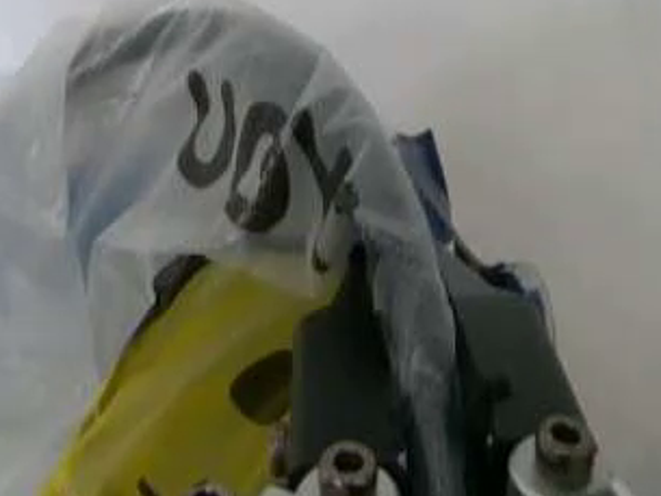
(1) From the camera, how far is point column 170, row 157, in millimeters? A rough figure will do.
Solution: ~144 millimetres
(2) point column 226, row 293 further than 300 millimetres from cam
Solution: No
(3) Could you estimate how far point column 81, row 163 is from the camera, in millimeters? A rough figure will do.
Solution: ~153 millimetres
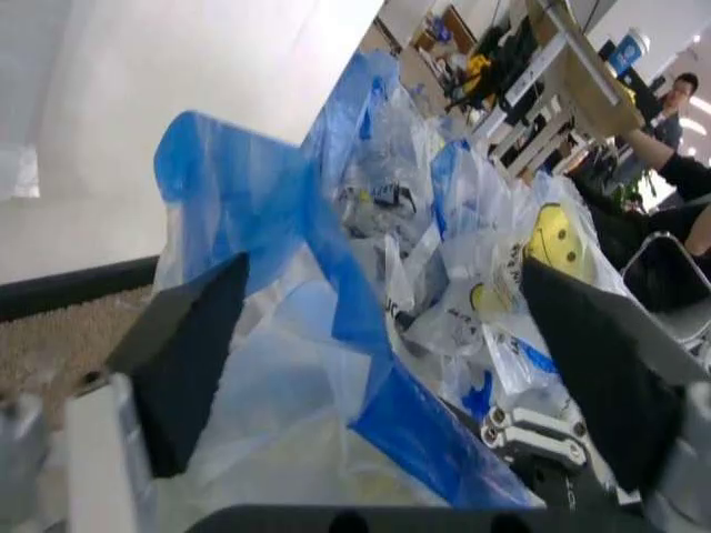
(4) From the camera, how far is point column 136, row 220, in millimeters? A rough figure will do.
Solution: ~457 millimetres
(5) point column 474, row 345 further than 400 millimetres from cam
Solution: Yes
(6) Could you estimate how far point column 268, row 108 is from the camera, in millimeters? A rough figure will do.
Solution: ~480 millimetres
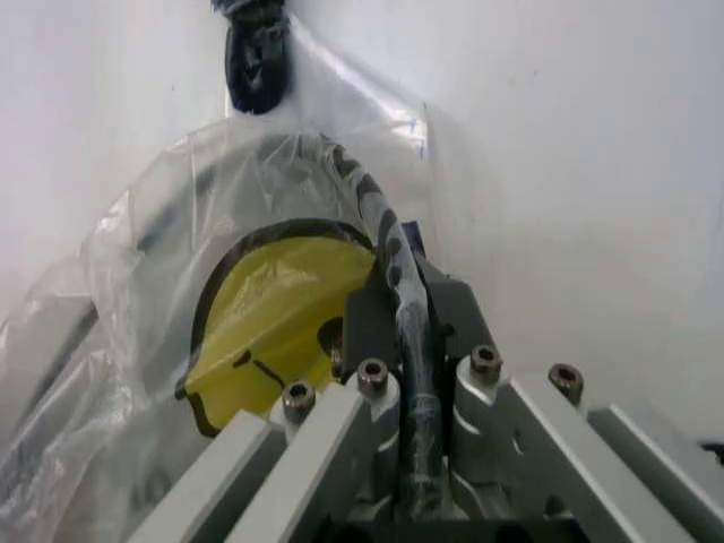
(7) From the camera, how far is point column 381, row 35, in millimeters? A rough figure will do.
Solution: ~332 millimetres
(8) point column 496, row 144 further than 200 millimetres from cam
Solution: Yes
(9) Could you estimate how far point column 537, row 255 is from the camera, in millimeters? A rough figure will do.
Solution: ~359 millimetres
